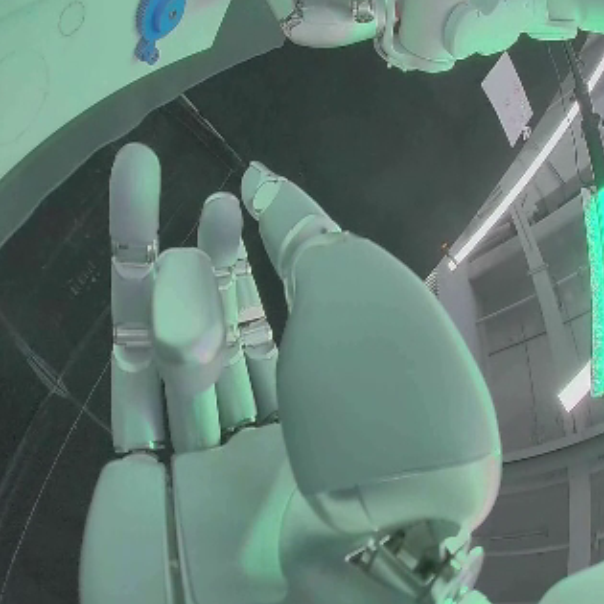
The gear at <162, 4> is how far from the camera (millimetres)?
Somewhere near 150 millimetres.
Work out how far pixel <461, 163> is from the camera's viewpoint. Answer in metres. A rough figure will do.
Pixel <461, 163> sits about 0.93 metres away.
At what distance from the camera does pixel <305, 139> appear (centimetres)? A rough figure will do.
That's 94 centimetres.
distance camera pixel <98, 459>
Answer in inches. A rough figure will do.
Approximately 20 inches.
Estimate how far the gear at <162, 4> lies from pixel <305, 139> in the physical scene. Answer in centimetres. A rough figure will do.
approx 86 centimetres
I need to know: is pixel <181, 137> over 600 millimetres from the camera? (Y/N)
Y.
